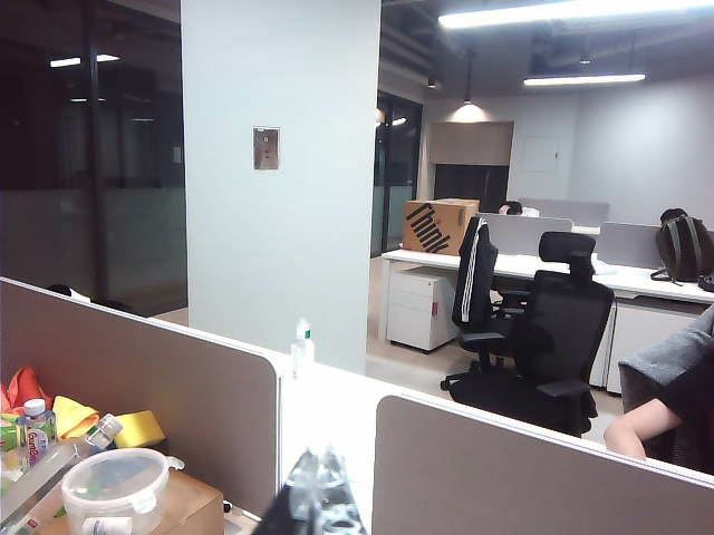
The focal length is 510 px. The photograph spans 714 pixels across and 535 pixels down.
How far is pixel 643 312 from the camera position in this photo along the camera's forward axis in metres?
0.87

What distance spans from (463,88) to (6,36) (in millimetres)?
1284

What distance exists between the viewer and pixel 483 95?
1696 millimetres

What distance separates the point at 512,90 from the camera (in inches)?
65.35

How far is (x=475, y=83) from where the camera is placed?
1701 millimetres

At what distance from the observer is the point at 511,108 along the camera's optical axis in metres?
1.66

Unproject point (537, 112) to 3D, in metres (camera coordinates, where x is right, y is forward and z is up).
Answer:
(0.558, 1.635, 0.494)

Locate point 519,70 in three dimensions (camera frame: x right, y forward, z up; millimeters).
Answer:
(504, 1647, 631)

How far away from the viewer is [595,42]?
1.59 metres

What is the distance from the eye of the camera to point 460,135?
173.5 cm

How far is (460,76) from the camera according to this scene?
1.72 metres

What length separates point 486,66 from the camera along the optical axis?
1683 mm

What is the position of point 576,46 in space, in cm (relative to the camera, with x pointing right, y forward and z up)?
(67.4, 161.5, 69.6)
